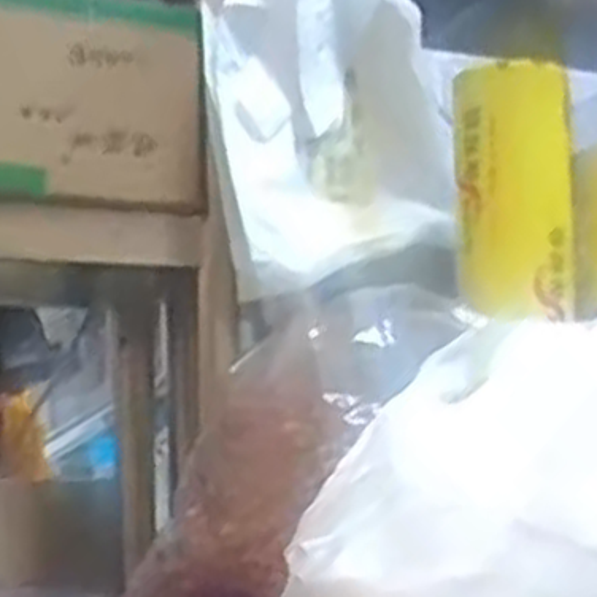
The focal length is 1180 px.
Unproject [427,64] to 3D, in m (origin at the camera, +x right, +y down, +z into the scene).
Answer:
(0.149, -0.267, 1.373)

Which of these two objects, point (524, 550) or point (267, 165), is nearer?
point (524, 550)

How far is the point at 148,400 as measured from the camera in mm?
1118

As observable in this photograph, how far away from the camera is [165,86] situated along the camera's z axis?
84.7 centimetres

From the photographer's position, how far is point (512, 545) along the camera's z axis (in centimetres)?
48.3

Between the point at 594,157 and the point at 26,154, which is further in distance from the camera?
the point at 594,157

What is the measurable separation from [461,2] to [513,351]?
0.898 m

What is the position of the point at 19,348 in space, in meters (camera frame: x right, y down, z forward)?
(-0.328, 0.060, 1.422)

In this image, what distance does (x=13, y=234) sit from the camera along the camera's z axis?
86.2cm

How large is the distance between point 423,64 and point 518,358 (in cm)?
78.5

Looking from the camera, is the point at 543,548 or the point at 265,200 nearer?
the point at 543,548

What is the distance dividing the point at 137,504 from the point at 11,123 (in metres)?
0.459

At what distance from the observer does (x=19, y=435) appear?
58.99 inches

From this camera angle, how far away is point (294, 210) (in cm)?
85.1

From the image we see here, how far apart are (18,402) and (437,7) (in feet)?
2.336

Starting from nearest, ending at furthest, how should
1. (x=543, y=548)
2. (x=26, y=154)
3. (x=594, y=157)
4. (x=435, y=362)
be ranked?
(x=543, y=548)
(x=435, y=362)
(x=26, y=154)
(x=594, y=157)

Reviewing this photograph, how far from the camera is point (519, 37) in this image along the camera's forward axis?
1.428 meters

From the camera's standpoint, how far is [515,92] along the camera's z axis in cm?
86.8

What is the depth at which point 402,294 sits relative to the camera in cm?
81.3

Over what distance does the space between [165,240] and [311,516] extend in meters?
0.362

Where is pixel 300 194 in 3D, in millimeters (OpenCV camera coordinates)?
(2, -74, 862)

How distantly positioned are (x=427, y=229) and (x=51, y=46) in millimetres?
319

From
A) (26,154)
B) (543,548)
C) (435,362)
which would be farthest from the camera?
(26,154)
